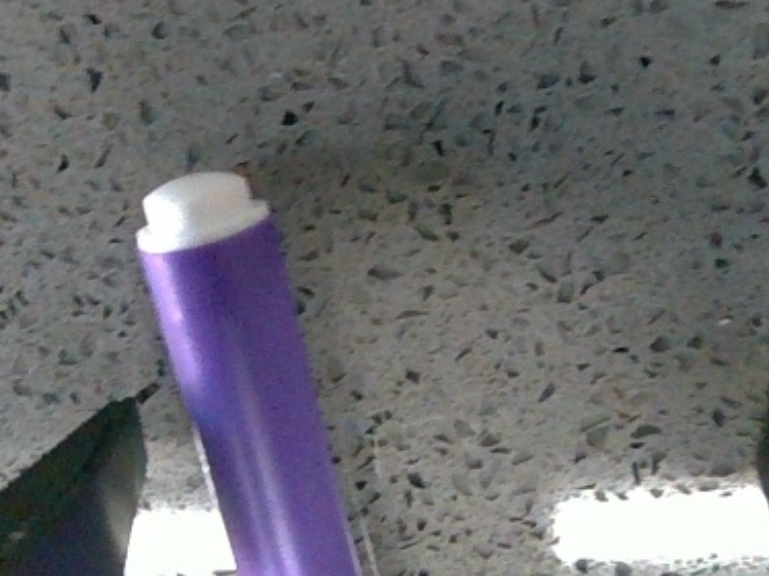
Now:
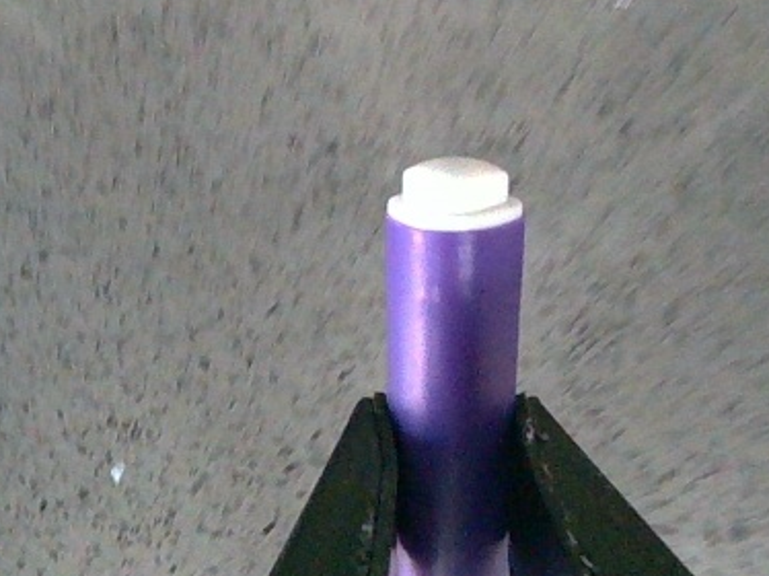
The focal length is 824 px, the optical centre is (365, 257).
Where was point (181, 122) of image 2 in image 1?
out of view
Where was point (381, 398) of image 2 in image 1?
on the gripper
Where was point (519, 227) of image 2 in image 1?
moved
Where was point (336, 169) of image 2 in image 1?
out of view
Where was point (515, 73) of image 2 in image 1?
out of view
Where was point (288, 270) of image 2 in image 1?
out of view
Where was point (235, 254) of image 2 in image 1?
out of view
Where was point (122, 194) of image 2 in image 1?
out of view
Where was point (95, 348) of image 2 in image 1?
out of view
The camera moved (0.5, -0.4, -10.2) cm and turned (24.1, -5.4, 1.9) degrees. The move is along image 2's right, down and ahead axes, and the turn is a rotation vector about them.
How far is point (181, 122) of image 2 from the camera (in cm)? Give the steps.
Same point in image 1: out of view, so can't triangulate
Depth by eye ≈ 21.1 cm
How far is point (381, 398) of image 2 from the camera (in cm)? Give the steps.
Same point in image 1: it moves with the camera, so can't triangulate
Depth by eye ≈ 9.9 cm
